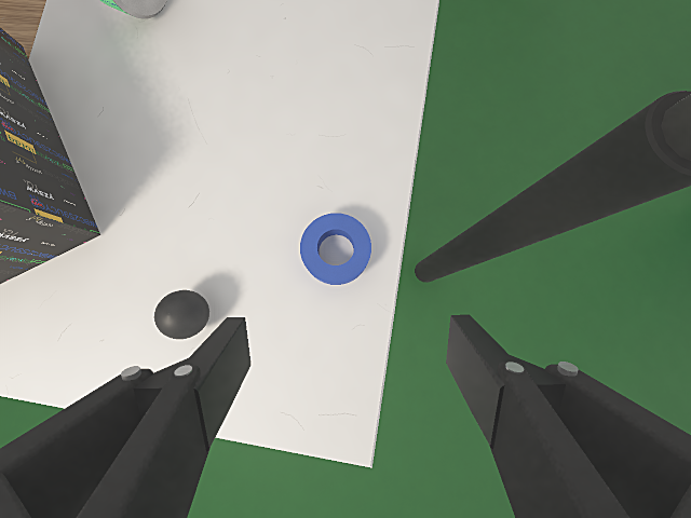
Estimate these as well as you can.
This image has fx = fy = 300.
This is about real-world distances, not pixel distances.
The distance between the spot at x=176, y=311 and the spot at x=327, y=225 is 136 millimeters.
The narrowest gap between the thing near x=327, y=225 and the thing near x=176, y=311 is 87 millimeters.
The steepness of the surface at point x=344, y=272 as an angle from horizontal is 0°.
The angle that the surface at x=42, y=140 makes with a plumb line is 0°.
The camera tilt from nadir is 10°.
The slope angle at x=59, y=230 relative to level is 90°.
